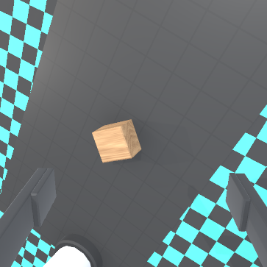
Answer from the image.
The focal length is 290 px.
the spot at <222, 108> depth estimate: 331 mm
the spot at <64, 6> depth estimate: 376 mm
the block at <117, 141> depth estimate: 369 mm
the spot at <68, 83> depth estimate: 413 mm
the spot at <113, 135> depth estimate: 369 mm
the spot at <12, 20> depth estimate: 420 mm
